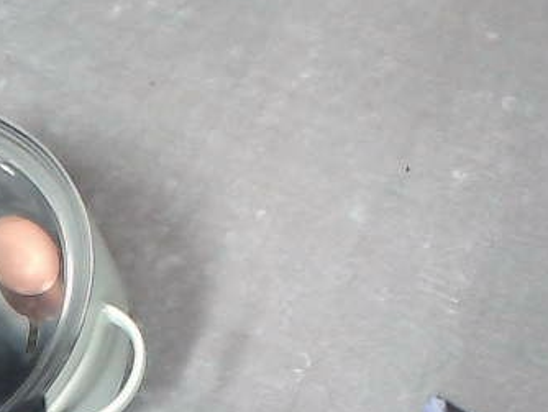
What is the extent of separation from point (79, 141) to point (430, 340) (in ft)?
1.024

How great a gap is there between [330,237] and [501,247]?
0.125 metres

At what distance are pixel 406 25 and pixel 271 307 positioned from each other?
28.9cm

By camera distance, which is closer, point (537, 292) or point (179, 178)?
point (537, 292)

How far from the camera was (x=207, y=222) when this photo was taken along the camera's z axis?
56.0 cm

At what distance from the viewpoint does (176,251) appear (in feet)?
1.795

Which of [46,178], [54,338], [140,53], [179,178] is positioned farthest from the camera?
[140,53]

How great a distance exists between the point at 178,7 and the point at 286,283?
0.281 m

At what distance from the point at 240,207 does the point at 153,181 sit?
0.236 feet

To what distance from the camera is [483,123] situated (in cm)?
61.3

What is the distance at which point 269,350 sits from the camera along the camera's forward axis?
0.510 meters

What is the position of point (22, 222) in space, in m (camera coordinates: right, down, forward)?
(-0.160, 0.010, 0.464)

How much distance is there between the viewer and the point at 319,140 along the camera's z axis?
0.601 m

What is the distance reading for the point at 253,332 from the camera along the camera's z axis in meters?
0.517

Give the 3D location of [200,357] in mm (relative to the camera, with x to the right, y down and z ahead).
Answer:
(-51, 105, 506)

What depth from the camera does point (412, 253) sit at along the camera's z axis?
552mm

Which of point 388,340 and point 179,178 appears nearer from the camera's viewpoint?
point 388,340

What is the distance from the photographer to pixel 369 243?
1.820 ft

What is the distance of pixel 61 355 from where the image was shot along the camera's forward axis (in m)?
0.370

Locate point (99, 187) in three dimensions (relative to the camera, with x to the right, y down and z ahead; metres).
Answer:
(-0.136, -0.014, 0.572)

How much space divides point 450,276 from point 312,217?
4.34 inches

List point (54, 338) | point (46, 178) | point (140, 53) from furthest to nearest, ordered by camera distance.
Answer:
point (140, 53)
point (46, 178)
point (54, 338)

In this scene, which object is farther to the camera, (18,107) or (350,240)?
(18,107)
